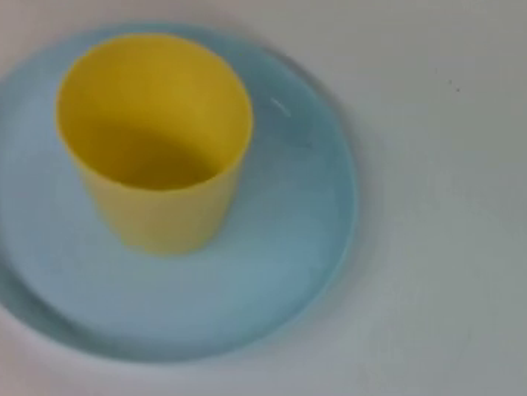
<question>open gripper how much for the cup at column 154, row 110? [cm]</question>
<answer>About 8 centimetres.</answer>
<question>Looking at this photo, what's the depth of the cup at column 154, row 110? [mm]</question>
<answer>About 435 millimetres.</answer>
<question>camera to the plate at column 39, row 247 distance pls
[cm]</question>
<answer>About 44 centimetres.</answer>
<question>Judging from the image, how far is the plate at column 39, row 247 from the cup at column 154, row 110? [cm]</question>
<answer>About 9 centimetres.</answer>
